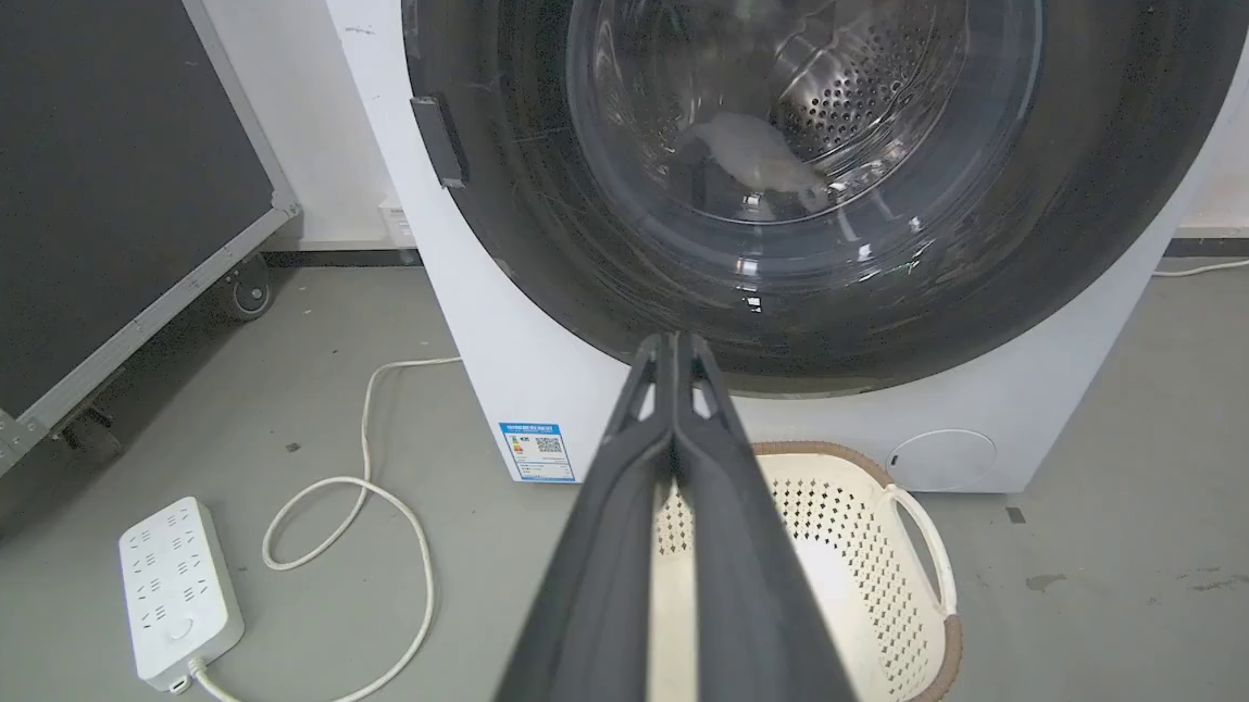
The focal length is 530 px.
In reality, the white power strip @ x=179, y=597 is 0.115 m wide.
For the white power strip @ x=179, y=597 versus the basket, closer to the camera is the basket.
